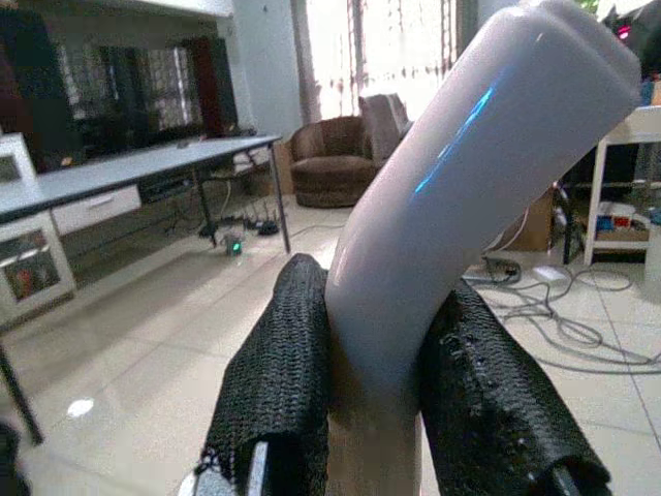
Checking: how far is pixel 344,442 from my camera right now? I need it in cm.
Roughly 8.3 cm.

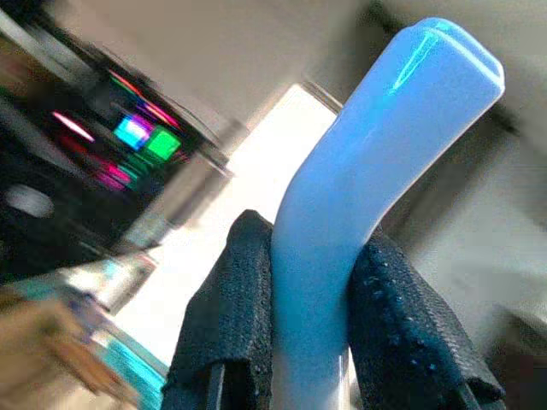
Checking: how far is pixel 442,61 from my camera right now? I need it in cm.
Roughly 6.7 cm.

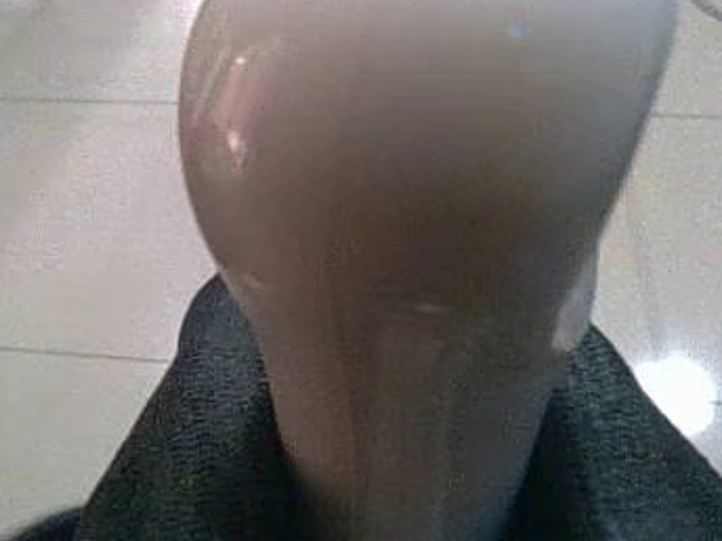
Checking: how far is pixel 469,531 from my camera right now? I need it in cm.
Roughly 6.6 cm.

